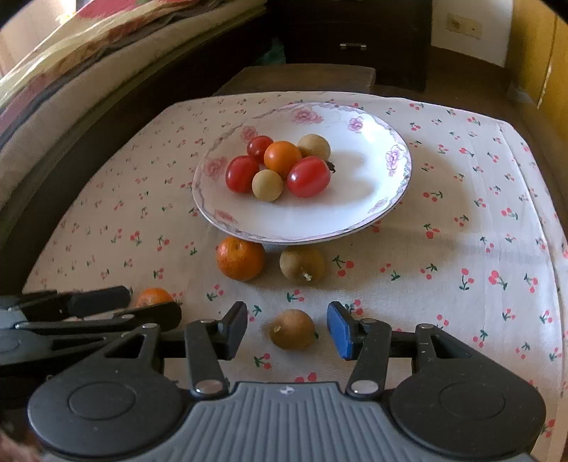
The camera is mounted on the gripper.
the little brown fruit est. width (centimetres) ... 2.8
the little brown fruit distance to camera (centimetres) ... 14.5
